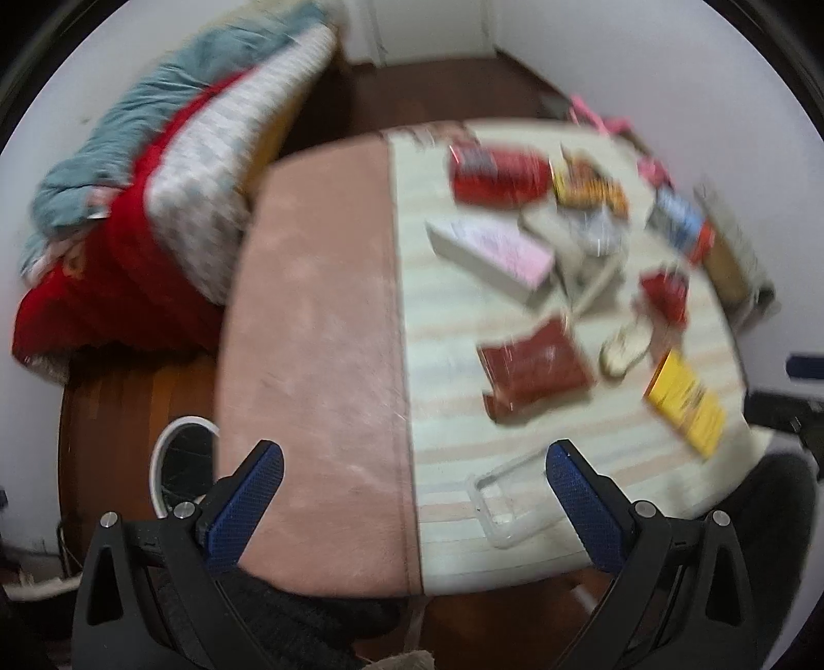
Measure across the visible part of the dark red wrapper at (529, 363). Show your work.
Actual span ≈ 4.7 cm
Endpoints: (520, 338), (543, 398)
Apparent span = √((543 − 520)² + (398 − 338)²) = 64 px
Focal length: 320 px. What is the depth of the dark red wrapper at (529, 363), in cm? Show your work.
Depth = focal length × actual span / apparent span = 320 × 4.7 / 64 = 23.5 cm
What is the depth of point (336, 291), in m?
0.294
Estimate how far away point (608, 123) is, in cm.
75.4
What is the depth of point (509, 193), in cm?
28.7
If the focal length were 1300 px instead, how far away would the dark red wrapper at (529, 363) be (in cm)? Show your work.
Depth = focal length × actual span / apparent span = 1300 × 4.7 / 64 = 95.5 cm
